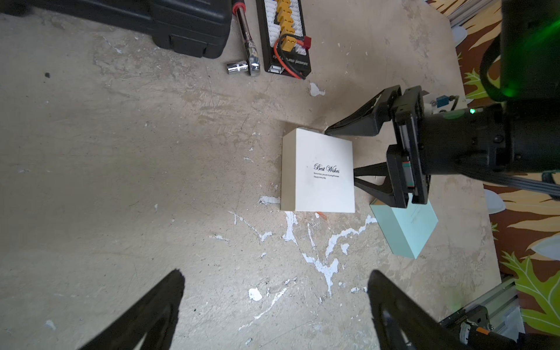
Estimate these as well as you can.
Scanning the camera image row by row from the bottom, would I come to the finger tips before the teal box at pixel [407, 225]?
Yes.
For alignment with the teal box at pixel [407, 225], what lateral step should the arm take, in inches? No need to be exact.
Around 8 in to the right.
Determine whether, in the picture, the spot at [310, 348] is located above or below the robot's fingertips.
The spot at [310, 348] appears below the robot's fingertips in the picture.
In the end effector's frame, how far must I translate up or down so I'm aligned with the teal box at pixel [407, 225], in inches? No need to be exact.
You'd move 4 in down.
